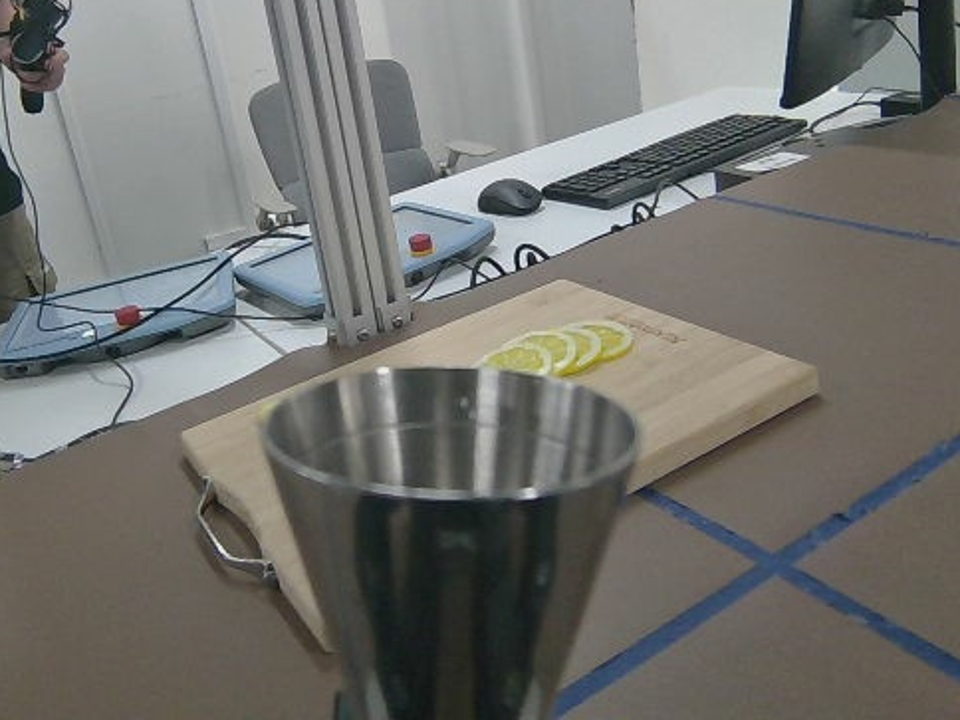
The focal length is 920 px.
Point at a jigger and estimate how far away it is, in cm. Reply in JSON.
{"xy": [449, 496], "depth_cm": 17.5}
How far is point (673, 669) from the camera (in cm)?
37.9
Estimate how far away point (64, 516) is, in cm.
57.8
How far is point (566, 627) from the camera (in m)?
0.192
